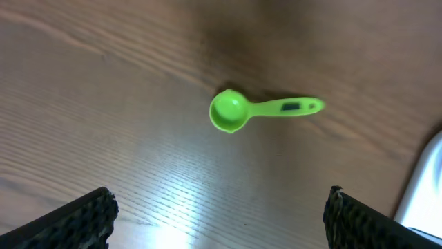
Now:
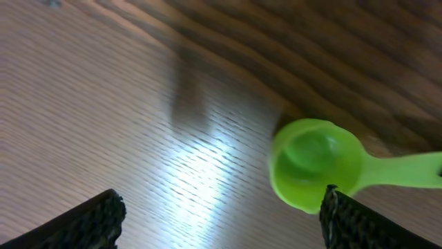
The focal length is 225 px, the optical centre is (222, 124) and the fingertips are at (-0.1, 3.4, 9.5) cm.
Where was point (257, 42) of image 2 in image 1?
[199, 66]
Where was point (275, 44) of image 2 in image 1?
[207, 66]
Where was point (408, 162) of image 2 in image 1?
[266, 104]
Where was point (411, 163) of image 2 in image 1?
[268, 105]
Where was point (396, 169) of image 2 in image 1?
[261, 108]
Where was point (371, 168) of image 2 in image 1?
[251, 109]
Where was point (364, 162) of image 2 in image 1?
[248, 107]
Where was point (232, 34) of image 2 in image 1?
[188, 64]
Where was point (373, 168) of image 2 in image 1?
[252, 108]
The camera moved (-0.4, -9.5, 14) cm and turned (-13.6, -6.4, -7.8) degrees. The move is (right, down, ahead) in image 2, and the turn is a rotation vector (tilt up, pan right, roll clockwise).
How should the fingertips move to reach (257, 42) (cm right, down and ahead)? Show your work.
Same point in image 1: (199, 66)
Lens distortion: small
Without the rotation = (199, 66) rotated by (13.6, 6.4, 7.8) degrees = (236, 3)
Disparity in y = 3 - 42 = -39 px
Pixels from centre = 3 - 124 = -121 px
Depth = (focal length * move down - pixels from centre * move ahead) / disparity = (225 * (-9.5) - (-121) * 14) / (-39) = (-2137.5 - (-1694)) / (-39) = -443.5 / (-39) = 11.4 cm
Right of the camera = (x - centre x) * depth / focal length = (257 - 222) * 11.4 / 225 = 1.8 cm
Down from the camera = (y - centre y) * depth / focal length = (42 - 124) * 11.4 / 225 = -4.2 cm
From the fingertips = (right, down, depth) - fingertips = (1.8, -4.2, 11.4) - (-0.1, 3.4, 9.5) = (1.9, -7.6, 1.9) cm
Between the fingers? no
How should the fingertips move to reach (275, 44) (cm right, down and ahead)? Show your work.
Same point in image 1: (207, 66)
Lens distortion: small
Without the rotation = (207, 66) rotated by (13.6, 6.4, 7.8) degrees = (245, 4)
Disparity in y = 4 - 44 = -40 px
Pixels from centre = 4 - 124 = -120 px
Depth = (focal length * move down - pixels from centre * move ahead) / disparity = (225 * (-9.5) - (-120) * 14) / (-40) = (-2137.5 - (-1680)) / (-40) = -457.5 / (-40) = 11.4 cm
Right of the camera = (x - centre x) * depth / focal length = (275 - 222) * 11.4 / 225 = 2.7 cm
Down from the camera = (y - centre y) * depth / focal length = (44 - 124) * 11.4 / 225 = -4.1 cm
From the fingertips = (right, down, depth) - fingertips = (2.7, -4.1, 11.4) - (-0.1, 3.4, 9.5) = (2.8, -7.5, 1.9) cm
Between the fingers? no
